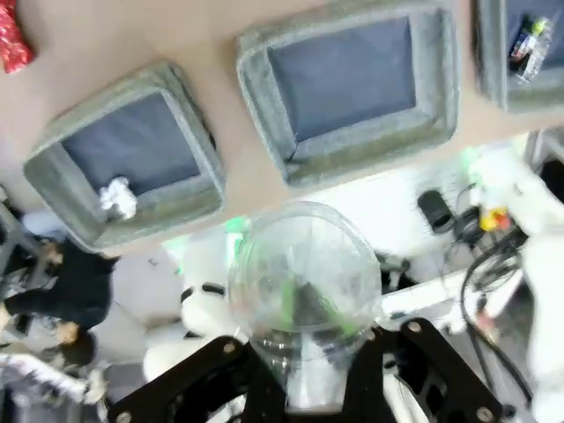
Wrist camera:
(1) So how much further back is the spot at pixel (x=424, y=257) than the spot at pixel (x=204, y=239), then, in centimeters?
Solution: 24.9
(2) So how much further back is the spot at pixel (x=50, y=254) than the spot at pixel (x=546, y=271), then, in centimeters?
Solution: 109.5
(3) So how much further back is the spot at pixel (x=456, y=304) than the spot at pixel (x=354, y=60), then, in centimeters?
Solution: 67.8
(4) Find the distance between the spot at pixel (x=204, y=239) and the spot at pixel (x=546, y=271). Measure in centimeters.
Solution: 79.0
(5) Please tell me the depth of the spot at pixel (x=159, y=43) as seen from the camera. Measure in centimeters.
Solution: 36.4
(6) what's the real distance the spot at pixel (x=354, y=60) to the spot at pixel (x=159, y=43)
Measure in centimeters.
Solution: 27.1
